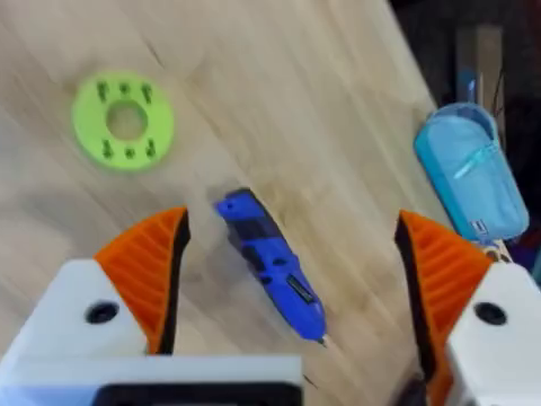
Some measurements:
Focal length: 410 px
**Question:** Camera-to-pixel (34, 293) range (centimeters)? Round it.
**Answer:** 38 centimeters.

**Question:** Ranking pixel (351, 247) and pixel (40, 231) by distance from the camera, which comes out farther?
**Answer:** Pixel (351, 247).

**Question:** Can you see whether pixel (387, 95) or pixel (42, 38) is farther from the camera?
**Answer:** Pixel (387, 95).

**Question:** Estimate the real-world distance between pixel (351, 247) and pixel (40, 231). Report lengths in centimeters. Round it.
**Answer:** 37 centimeters.

